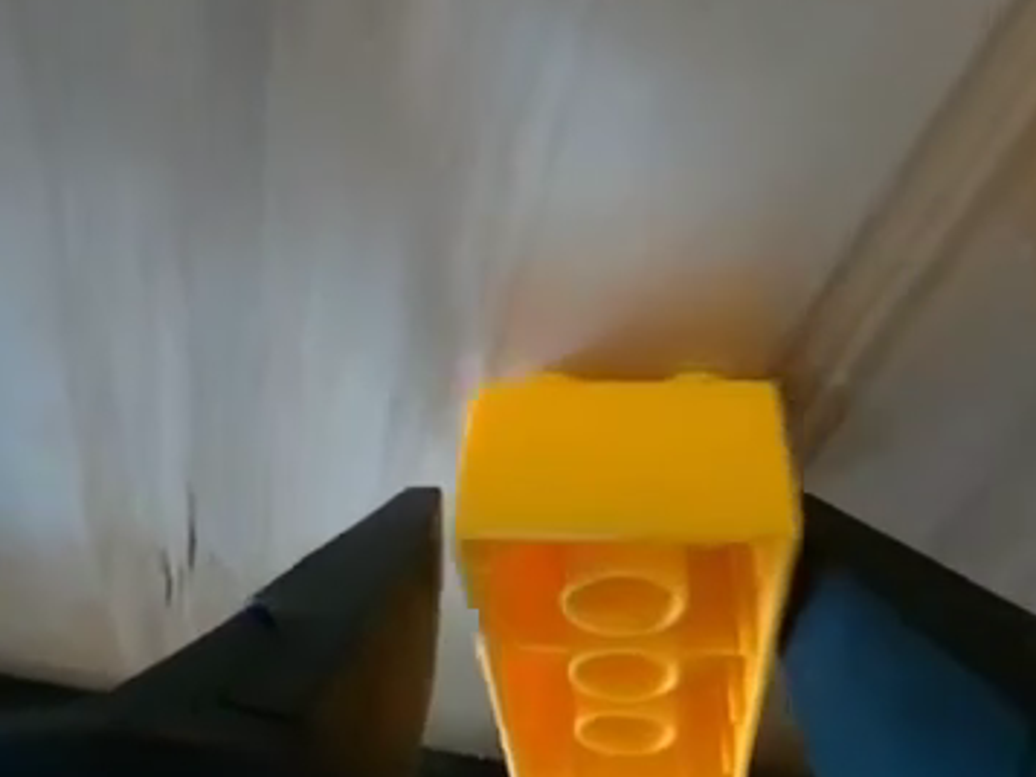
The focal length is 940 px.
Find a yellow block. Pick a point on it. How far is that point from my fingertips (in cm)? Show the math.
Where the fingertips would meet: pixel (619, 538), depth ≈ 11.0 cm
Yellow block: pixel (619, 471), depth ≈ 9.2 cm
Forward = object depth − fingertip depth = 9.2 − 11.0 = -1.8 cm
Right of the fingertips ≈ -0.2 cm
Down from the fingertips ≈ -1.0 cm
Total distance = √(forward² + right² + down²) = √((-1.8)² + (-0.2)² + (-1.0)²) = 2.1 cm
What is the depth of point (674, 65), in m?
0.08
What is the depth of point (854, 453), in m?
0.11
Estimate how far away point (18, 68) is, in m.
0.08
